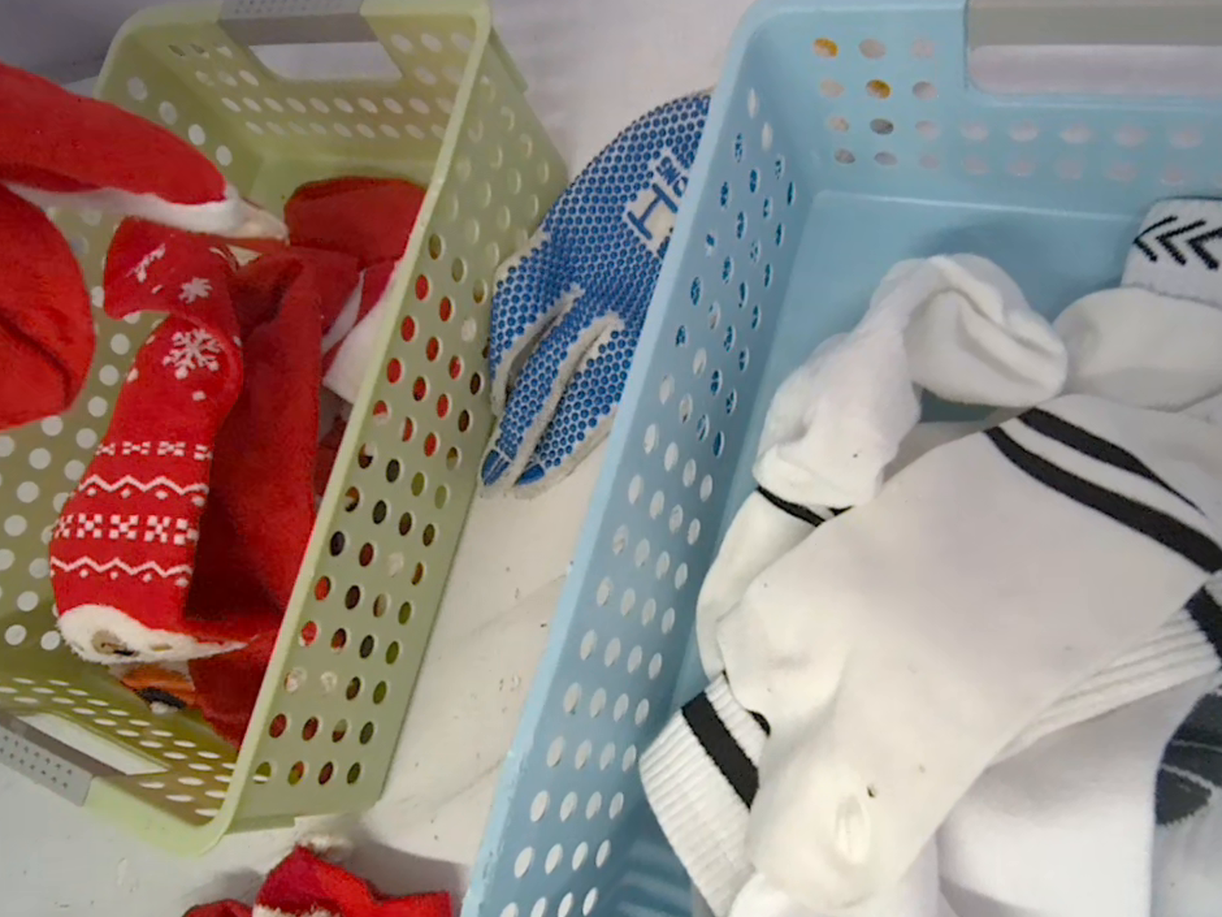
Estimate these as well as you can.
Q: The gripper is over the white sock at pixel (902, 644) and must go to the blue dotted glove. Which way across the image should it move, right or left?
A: left
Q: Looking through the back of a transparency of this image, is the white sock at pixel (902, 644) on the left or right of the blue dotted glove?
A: left
